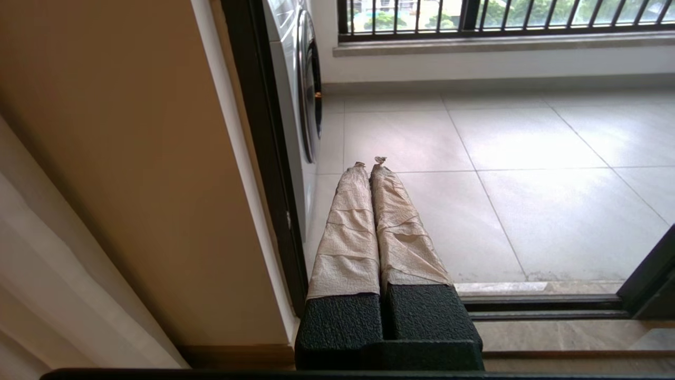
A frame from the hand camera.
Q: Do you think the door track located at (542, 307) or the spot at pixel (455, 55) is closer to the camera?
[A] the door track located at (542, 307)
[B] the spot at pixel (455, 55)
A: [A] the door track located at (542, 307)
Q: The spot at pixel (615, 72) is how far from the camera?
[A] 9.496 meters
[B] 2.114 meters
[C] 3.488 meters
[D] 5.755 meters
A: [B] 2.114 meters
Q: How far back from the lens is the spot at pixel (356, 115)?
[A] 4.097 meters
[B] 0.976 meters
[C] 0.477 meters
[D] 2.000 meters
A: [D] 2.000 meters
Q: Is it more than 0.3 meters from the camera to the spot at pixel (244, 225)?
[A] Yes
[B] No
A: [A] Yes
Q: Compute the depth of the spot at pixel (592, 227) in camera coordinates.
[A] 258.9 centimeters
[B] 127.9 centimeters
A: [B] 127.9 centimeters
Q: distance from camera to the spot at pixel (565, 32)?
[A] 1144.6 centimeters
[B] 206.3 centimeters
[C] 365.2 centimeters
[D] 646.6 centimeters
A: [B] 206.3 centimeters
